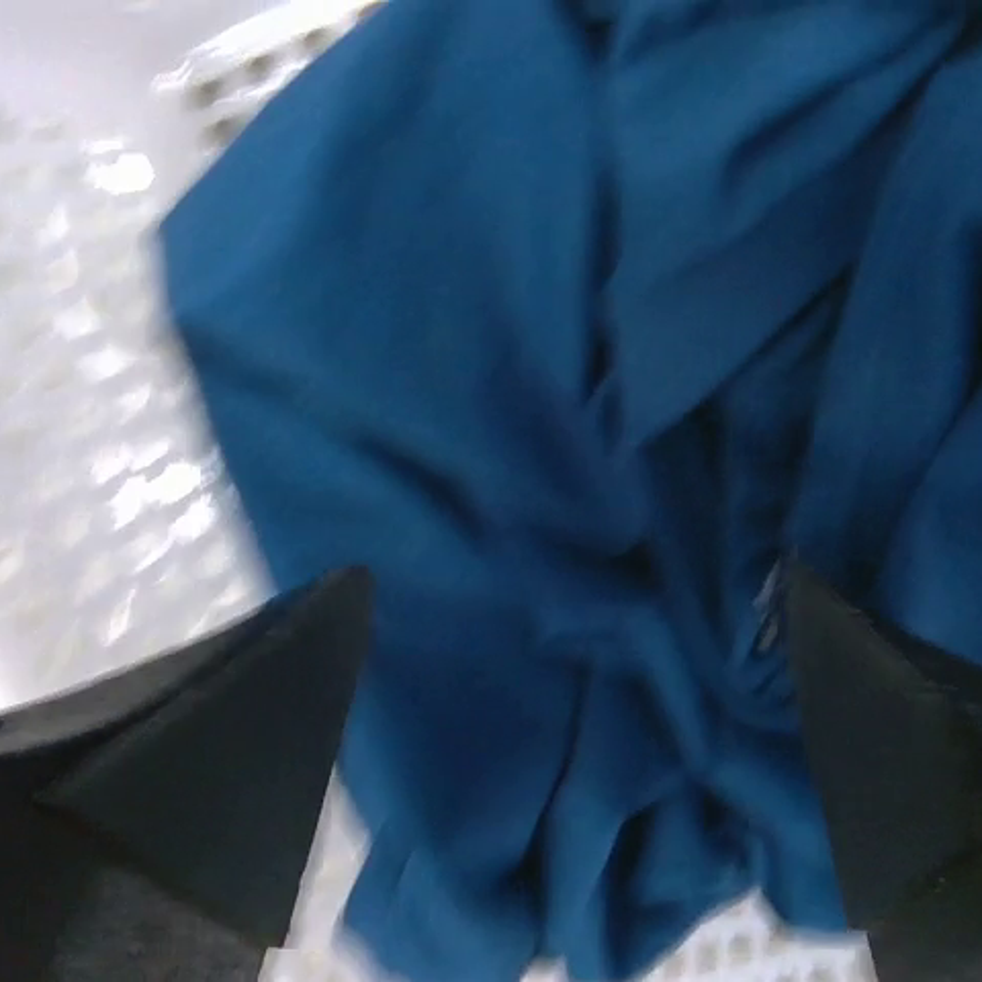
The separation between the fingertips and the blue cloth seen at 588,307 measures 5.3 centimeters.
